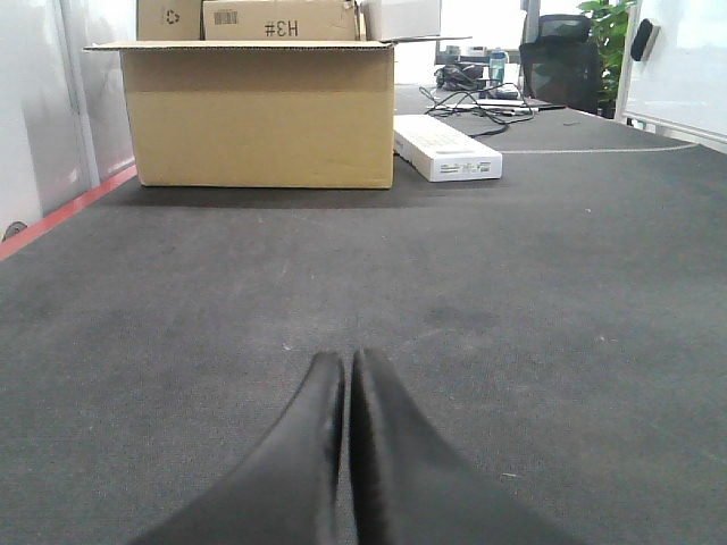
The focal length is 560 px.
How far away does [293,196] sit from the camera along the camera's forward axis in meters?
0.936

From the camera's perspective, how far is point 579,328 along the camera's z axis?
19.98 inches

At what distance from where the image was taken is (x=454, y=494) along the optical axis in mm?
67

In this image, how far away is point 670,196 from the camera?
35.86 inches

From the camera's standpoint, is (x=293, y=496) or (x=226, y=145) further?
(x=226, y=145)

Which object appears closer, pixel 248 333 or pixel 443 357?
pixel 443 357

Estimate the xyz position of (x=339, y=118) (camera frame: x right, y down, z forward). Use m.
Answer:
(-0.017, -0.214, 0.927)

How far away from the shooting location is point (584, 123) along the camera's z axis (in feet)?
5.474

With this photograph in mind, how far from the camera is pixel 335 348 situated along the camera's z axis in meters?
0.478

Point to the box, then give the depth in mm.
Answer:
(256, 114), 926 mm

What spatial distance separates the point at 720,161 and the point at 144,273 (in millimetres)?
1132

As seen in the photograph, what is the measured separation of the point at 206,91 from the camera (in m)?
0.912

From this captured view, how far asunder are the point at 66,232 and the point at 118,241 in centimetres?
9.0

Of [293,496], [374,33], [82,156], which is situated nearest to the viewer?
[293,496]

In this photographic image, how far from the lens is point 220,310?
54.5cm

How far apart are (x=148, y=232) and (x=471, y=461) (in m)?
0.566

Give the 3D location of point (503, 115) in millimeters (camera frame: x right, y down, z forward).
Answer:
(508, -438, 1855)

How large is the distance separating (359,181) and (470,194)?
19.0 cm
